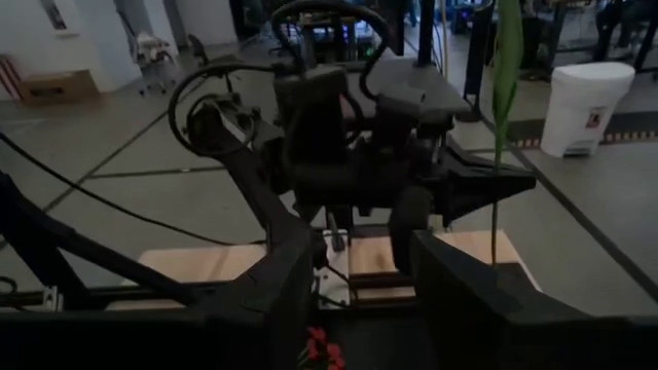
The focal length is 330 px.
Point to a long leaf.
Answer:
(505, 62)

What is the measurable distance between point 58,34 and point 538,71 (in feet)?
20.75

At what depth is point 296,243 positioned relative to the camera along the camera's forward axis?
0.308 ft

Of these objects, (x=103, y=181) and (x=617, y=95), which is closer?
(x=617, y=95)

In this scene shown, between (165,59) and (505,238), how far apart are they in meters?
5.22

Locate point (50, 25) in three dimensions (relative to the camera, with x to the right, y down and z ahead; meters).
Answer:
(-3.692, -2.120, 4.321)

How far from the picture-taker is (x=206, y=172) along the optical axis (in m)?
2.73

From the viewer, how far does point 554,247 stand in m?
1.79

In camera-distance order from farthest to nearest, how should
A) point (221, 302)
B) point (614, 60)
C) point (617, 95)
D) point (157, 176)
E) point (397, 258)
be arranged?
point (614, 60) → point (157, 176) → point (617, 95) → point (397, 258) → point (221, 302)

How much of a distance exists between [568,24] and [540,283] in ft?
13.73

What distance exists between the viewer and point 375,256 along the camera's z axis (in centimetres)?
63.2

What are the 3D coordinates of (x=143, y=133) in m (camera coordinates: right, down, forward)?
(-2.005, -0.570, 3.506)

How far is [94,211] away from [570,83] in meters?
3.46

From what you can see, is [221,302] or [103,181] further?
[103,181]

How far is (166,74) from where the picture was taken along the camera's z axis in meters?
4.75

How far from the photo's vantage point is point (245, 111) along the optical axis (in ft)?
1.40

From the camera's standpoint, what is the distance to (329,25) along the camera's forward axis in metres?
3.44

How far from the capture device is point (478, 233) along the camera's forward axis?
0.67 m
